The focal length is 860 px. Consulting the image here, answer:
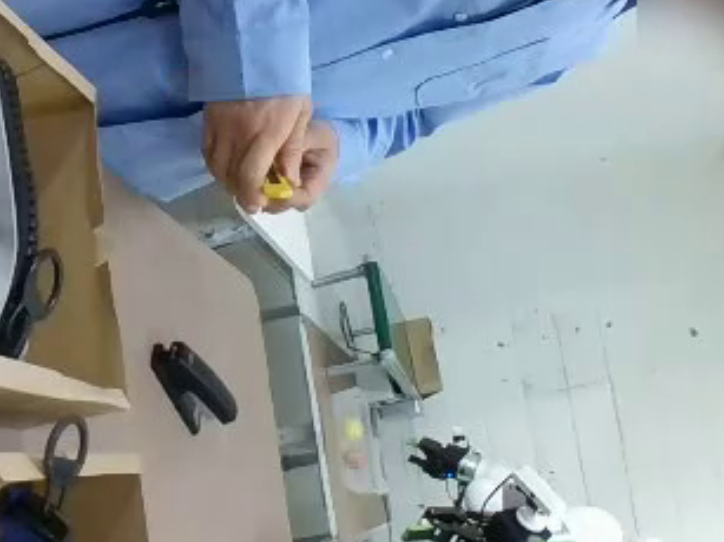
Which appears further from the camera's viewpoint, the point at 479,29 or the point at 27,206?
the point at 479,29

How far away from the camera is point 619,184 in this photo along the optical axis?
13.149 feet

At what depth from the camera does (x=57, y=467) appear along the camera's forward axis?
1.395ft

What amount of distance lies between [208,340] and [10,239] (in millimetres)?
601

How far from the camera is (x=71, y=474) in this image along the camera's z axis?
1.434 ft

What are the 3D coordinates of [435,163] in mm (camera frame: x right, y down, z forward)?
(340, -495, 3920)

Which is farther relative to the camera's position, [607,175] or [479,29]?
[607,175]

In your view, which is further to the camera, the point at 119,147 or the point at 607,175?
the point at 607,175

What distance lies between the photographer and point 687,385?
371.0 cm

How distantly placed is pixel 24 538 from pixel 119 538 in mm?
161

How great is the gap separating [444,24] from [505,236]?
10.667ft

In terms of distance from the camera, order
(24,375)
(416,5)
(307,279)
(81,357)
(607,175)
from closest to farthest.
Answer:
(24,375), (81,357), (416,5), (307,279), (607,175)

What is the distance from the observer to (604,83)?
347.6 cm

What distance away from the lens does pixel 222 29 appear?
24.51 inches

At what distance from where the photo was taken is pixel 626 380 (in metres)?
3.75

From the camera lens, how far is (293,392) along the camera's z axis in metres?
2.29

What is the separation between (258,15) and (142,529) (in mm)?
379

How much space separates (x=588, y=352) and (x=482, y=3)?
10.546ft

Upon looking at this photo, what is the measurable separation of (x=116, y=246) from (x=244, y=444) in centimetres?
37.4

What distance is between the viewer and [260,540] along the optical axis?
3.389 feet

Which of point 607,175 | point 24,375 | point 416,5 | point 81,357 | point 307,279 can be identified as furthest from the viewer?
point 607,175

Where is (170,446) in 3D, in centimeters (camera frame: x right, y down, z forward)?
(-18.6, 17.2, 81.1)

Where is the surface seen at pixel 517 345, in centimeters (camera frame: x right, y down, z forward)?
(71.0, 32.9, 384.1)
